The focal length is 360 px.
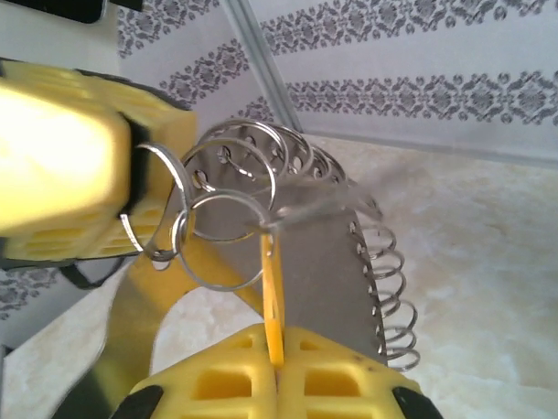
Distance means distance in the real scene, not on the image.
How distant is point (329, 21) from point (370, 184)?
0.932ft

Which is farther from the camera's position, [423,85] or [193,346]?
[423,85]

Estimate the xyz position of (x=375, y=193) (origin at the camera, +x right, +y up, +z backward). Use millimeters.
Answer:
(144, 24, -537)

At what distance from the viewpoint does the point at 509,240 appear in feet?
1.243

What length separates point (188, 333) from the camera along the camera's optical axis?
0.471 meters

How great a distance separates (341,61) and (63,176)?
640 millimetres

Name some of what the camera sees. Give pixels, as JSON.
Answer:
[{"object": "keyring", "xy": [270, 229]}, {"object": "orange key", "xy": [273, 279]}]

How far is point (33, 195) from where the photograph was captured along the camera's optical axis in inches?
2.71

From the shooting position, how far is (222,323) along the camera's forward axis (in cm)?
46.0

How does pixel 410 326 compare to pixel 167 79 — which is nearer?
pixel 410 326

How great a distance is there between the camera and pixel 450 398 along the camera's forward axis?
28.8 cm

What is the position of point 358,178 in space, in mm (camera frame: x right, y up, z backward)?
(129, 50, -586)

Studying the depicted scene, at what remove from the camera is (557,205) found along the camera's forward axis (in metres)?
0.388

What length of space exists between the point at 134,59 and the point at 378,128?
0.468m

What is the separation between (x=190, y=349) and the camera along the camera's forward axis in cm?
44.8

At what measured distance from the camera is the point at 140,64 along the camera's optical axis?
0.663 m

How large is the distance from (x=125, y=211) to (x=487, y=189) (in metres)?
0.474
